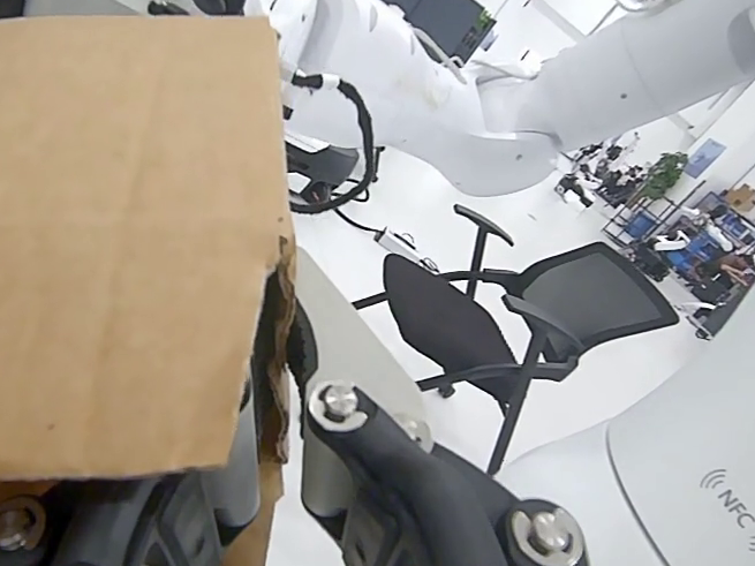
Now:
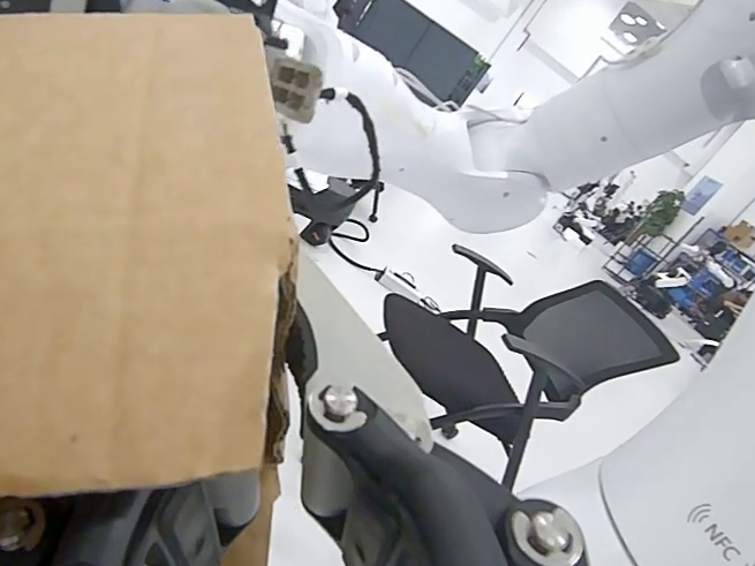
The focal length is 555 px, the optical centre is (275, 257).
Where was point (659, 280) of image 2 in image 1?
[658, 243]
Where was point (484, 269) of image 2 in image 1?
[485, 229]
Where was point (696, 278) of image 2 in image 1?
[695, 241]
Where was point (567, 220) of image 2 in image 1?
[568, 182]
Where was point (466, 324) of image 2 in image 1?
[465, 285]
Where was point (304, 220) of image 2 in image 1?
[304, 180]
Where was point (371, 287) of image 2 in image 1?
[370, 248]
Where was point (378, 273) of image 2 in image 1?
[378, 234]
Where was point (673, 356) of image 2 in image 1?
[672, 319]
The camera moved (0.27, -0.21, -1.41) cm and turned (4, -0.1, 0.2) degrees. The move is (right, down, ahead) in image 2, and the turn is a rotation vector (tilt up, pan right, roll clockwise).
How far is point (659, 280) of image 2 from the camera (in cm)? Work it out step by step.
In image 1: (658, 243)
Lens distortion: too large to triangulate
Depth ≈ 560.3 cm
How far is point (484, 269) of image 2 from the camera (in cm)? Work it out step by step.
In image 1: (485, 229)
Lens distortion: small
With the camera's turn undone = (485, 229) rotated by (-4, 0.1, -0.2) degrees = (486, 267)
Shift in x = 486 − 484 = 2 px, too small to triangulate
Depth ≈ 176.8 cm
